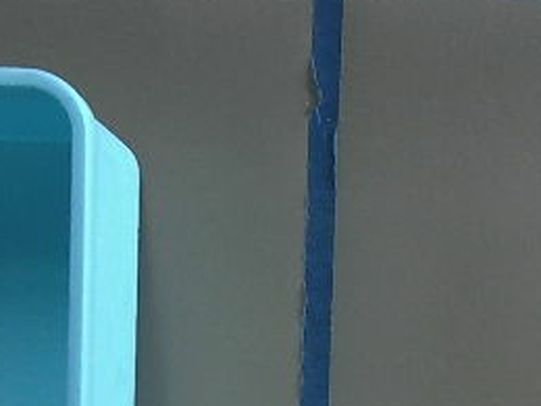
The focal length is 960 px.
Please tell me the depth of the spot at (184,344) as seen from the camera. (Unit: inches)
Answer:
around 13.2 in
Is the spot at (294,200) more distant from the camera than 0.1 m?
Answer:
yes
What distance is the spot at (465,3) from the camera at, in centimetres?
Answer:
around 32.8 cm
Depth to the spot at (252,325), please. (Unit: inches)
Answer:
around 13.1 in
